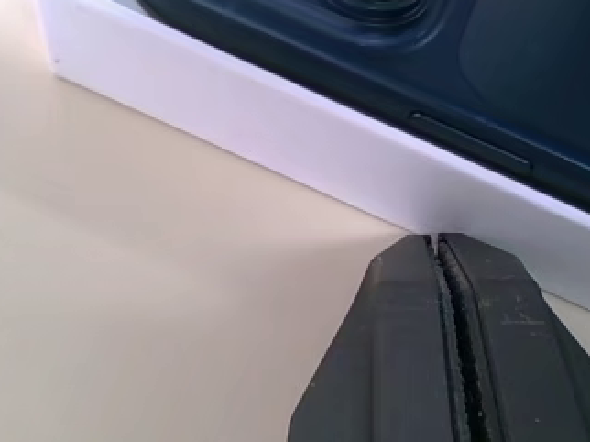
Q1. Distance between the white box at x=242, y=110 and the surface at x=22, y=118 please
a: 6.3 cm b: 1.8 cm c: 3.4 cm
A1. c

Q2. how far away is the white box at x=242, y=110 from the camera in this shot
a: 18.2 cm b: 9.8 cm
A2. b

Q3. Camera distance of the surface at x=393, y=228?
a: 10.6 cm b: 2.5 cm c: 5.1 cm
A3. a

